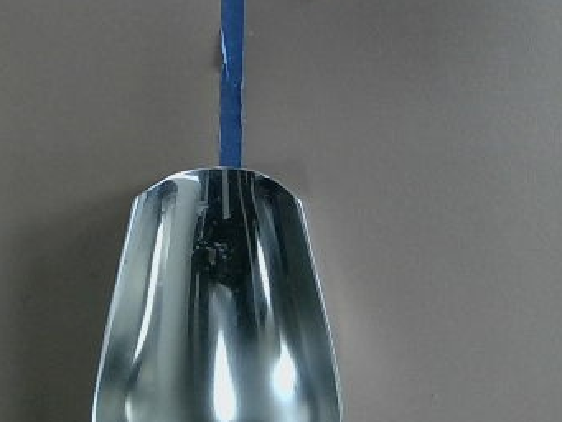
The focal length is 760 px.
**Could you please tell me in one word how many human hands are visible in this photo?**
Zero

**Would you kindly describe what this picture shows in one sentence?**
A shiny metal scoop-like piece extends up from the bottom of the view over a plain grey-brown surface, with a narrow blue strip running from its tip to the top edge.

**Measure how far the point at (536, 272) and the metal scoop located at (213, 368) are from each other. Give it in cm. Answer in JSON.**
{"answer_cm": 14.2}

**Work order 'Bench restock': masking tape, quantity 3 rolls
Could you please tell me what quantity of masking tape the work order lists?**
3 rolls

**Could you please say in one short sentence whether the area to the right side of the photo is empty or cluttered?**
The area on the right side is empty.

